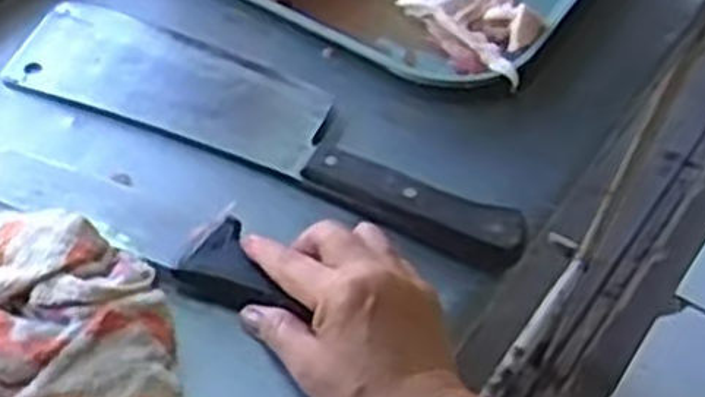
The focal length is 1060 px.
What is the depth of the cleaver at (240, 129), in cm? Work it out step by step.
Edge pixels: (29, 33), (526, 228)
Physical size ≈ 35.0 cm
Size in pixels = √((526 − 29)² + (228 − 33)²) = 534 px
Distance = focal length × physical size / size in pixels = 1060 × 35.0 / 534 = 69.5 cm
